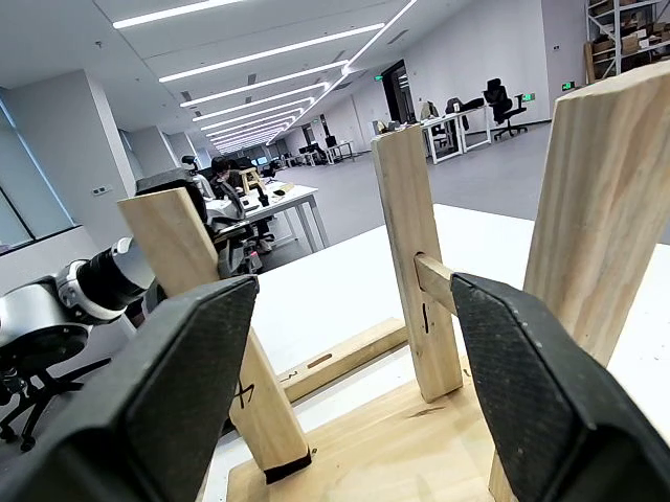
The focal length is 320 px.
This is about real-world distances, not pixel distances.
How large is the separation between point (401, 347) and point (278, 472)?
188mm

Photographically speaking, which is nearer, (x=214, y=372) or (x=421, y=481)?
(x=214, y=372)

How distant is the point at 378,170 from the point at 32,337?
0.370m

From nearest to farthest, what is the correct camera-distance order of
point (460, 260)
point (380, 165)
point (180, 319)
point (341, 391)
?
point (180, 319) → point (380, 165) → point (341, 391) → point (460, 260)

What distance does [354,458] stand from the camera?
0.816ft

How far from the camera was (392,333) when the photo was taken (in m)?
0.380

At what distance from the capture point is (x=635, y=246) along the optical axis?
0.324 ft

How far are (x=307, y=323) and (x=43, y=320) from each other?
1.038 ft

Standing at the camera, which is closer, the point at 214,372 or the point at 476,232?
the point at 214,372

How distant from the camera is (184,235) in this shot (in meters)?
0.199

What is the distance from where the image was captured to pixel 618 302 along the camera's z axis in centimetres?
10.9

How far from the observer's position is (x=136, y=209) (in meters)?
0.189

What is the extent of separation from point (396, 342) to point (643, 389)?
0.221 meters

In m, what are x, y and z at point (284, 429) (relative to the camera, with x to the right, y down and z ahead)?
(-0.050, 0.127, 0.246)

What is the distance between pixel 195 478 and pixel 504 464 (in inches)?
2.69

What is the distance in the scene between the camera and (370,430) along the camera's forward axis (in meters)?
0.268

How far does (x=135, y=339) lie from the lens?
0.202 feet

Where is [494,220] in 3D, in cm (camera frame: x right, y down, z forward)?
(30.1, -9.5, 66.0)

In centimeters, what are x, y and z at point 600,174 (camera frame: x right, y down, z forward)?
(6.6, -2.4, 8.3)

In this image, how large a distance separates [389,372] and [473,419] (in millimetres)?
118

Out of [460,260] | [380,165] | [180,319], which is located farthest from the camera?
[460,260]

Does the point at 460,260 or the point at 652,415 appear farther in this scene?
the point at 460,260

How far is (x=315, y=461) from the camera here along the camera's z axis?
0.848 ft
